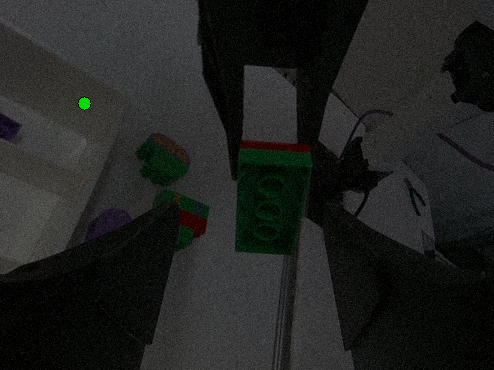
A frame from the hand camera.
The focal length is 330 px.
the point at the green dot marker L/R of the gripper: left
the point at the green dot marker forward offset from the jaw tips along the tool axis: 7 inches
